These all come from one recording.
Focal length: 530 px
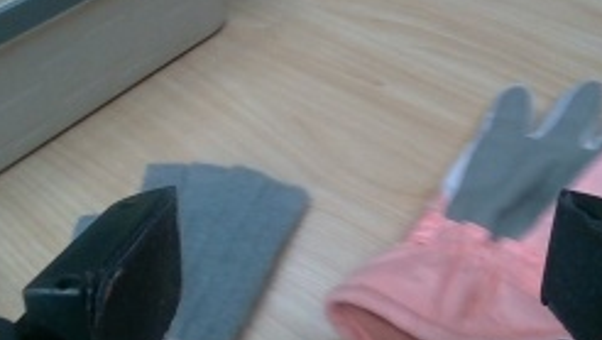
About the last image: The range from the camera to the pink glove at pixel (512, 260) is 0.204 metres.
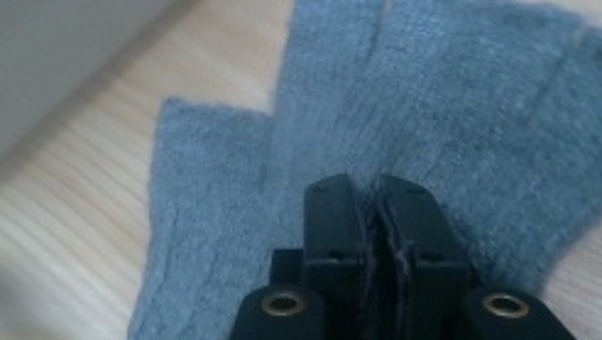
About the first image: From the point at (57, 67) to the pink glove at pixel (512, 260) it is 0.260 metres.
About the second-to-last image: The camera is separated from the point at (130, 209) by 0.086 metres.
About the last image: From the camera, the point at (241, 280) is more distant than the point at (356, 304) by 0.082 metres.
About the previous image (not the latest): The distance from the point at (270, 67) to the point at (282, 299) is 0.177 metres.
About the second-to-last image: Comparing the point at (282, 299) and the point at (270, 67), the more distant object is the point at (270, 67).
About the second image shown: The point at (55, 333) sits 0.164 metres from the camera.
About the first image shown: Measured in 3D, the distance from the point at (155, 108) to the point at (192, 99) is 0.024 metres.
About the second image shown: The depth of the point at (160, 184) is 0.181 metres.
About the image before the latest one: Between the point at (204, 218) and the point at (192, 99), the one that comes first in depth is the point at (204, 218).
